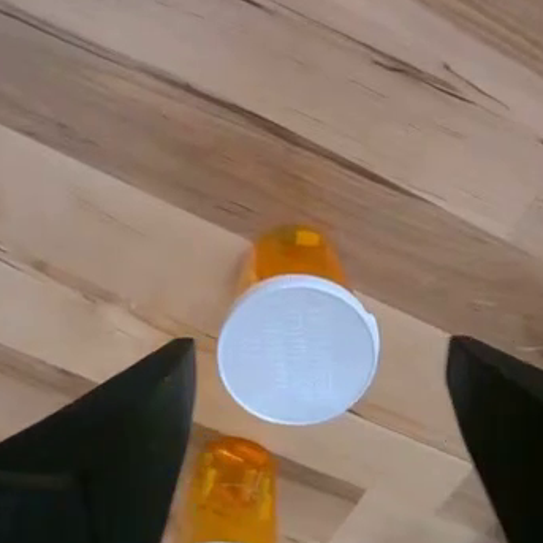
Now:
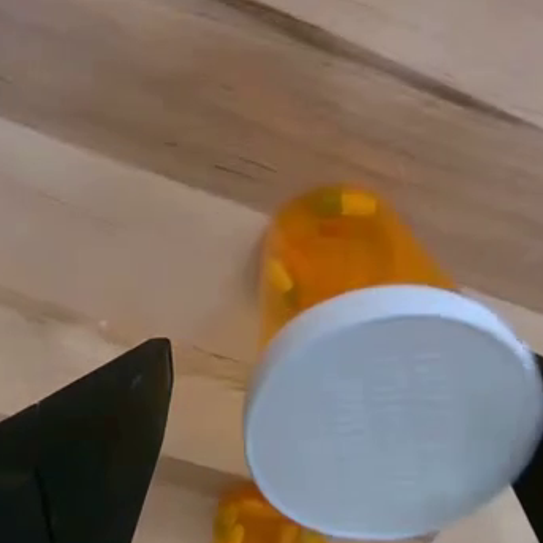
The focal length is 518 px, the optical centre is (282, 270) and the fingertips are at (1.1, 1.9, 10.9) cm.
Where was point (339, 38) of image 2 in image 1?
[302, 137]
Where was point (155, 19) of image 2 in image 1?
[189, 116]
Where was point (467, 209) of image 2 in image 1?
[380, 248]
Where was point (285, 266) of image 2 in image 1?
[257, 274]
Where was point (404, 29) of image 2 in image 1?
[342, 135]
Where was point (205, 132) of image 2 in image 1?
[214, 185]
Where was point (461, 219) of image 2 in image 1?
[375, 254]
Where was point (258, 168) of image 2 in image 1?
[246, 210]
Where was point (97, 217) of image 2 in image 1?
[139, 232]
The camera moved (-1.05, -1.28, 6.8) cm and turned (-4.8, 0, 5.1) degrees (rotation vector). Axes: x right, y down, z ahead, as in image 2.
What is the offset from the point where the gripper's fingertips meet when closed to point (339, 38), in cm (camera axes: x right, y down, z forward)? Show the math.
In image 1: (302, 137)
Lens distortion: small
Corrected for the turn = (302, 137) rotated by (4.8, 0, -5.1) degrees = (288, 88)
Shift in x = 288 - 339 = -51 px
Pixels from centre = 288 - 282 = 6 px
Depth = (focal length * move right - pixels from centre * move ahead) / shift = (518 * (-1.05) - 6 * 6.8) / (-51) = (-543.9 - 40.8) / (-51) = -584.7 / (-51) = 11.5 cm
Right of the camera = (x - centre x) * depth / focal length = (339 - 282) * 11.5 / 518 = 1.3 cm
Down from the camera = (y - centre y) * depth / focal length = (38 - 270) * 11.5 / 518 = -5.2 cm
Offset = (right, down, depth) - fingertips = (1.3, -5.2, 11.5) - (1.1, 1.9, 10.9) = (0.2, -7.1, 0.6) cm
Between the fingers? no
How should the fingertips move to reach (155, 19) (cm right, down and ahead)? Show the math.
In image 1: (189, 116)
Lens distortion: small
Corrected for the turn = (189, 116) rotated by (4.8, 0, -5.1) degrees = (171, 77)
Shift in y = 77 - 19 = 58 px
Pixels from centre = 77 - 270 = -193 px
Depth = (focal length * move down - pixels from centre * move ahead) / shift = (518 * (-1.28) - (-193) * 6.8) / 58 = (-663.04 - (-1312.4)) / 58 = 649.36 / 58 = 11.2 cm
Right of the camera = (x - centre x) * depth / focal length = (155 - 282) * 11.2 / 518 = -2.7 cm
Down from the camera = (y - centre y) * depth / focal length = (19 - 270) * 11.2 / 518 = -5.4 cm
Offset = (right, down, depth) - fingertips = (-2.7, -5.4, 11.2) - (1.1, 1.9, 10.9) = (-3.8, -7.3, 0.3) cm
Between the fingers? no
